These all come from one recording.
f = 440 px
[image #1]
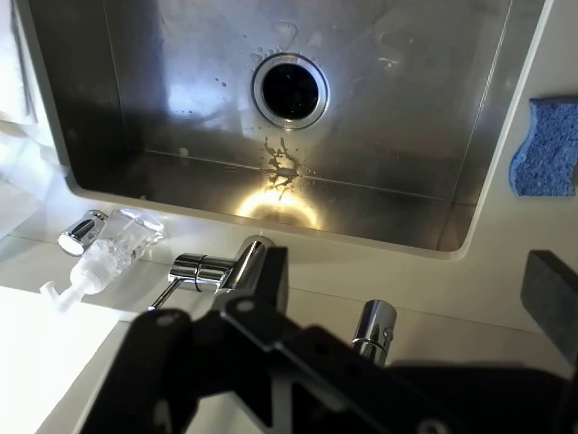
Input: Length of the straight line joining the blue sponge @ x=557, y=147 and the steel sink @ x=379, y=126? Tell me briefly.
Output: About 0.278 m apart.
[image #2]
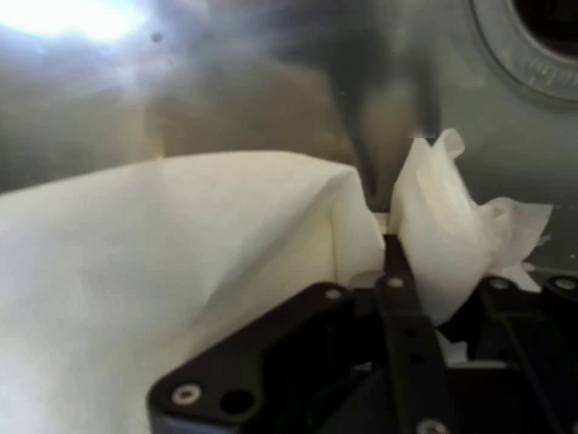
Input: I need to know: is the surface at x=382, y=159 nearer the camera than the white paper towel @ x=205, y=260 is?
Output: Nope
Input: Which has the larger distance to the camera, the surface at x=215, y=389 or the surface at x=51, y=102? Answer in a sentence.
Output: The surface at x=51, y=102 is the farther one.
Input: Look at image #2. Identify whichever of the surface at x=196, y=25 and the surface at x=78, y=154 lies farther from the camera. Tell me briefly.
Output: the surface at x=78, y=154
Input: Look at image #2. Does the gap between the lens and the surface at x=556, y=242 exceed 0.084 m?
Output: Yep
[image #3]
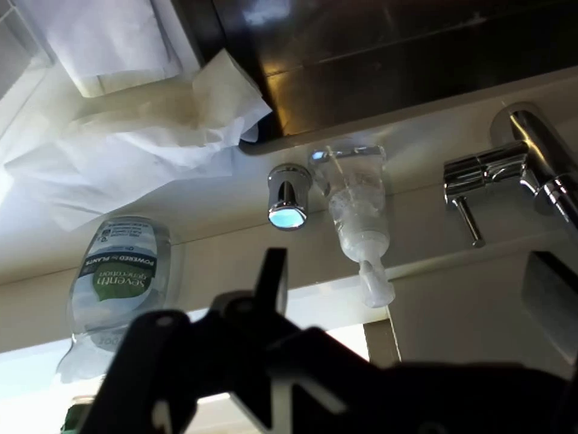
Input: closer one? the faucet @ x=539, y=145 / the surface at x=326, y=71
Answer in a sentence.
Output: The faucet @ x=539, y=145 is in front.
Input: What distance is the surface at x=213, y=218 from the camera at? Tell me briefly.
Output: Close to 0.518 m.
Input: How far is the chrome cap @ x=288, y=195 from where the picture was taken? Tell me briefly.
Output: Somewhere near 0.447 m.
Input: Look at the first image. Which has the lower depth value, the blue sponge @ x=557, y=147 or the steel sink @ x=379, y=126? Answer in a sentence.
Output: The blue sponge is nearer the lens.
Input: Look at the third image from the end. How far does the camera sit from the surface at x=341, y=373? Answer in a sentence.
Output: That's 0.084 m.
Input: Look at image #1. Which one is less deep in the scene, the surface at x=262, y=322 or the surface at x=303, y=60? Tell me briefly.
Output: Should be the surface at x=262, y=322.
